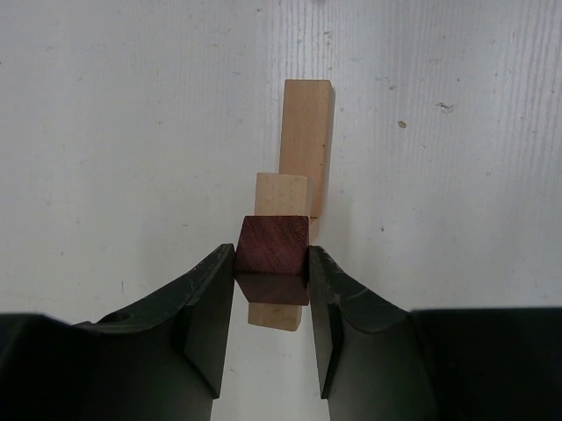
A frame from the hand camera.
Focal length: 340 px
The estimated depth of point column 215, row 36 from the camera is 24.4 centimeters.
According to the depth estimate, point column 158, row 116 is 26.2 centimeters from the camera.
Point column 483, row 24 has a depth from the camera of 20.6 centimeters.
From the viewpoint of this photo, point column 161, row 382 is 6.4 centimeters away.
